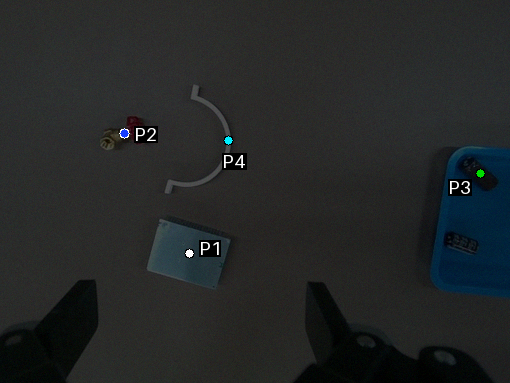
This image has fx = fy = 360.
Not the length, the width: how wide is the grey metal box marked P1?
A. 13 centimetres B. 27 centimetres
A
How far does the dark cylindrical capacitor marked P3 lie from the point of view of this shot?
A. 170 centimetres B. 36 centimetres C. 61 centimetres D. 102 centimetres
C
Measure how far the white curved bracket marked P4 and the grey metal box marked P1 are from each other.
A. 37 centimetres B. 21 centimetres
B
